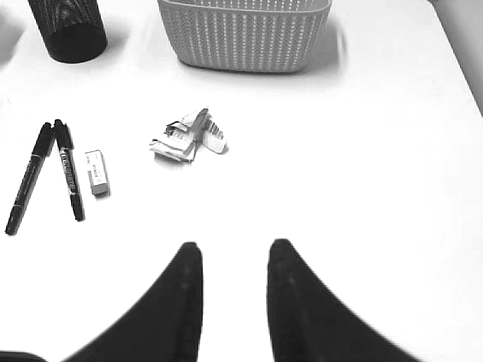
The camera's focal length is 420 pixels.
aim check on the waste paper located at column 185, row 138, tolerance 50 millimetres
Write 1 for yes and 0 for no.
0
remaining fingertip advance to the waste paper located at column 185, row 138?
Around 309 millimetres
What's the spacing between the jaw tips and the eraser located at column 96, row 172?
Around 316 millimetres
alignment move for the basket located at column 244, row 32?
15 millimetres right / 37 millimetres up
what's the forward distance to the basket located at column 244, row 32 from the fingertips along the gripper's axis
Around 390 millimetres
